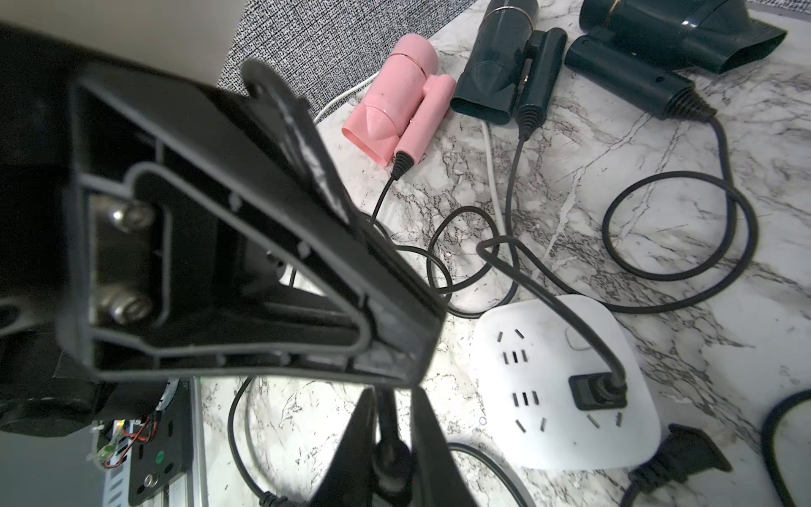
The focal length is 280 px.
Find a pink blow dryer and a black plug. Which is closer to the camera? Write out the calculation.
Pink blow dryer: at (393, 124), depth ≈ 35.6 cm
Black plug: at (688, 453), depth ≈ 15.9 cm
Depths: 15.9 < 35.6
Closer: black plug
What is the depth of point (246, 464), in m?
0.270
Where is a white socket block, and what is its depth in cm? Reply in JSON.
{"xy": [530, 351], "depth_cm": 20.2}
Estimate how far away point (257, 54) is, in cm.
45.1
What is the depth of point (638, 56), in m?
0.289
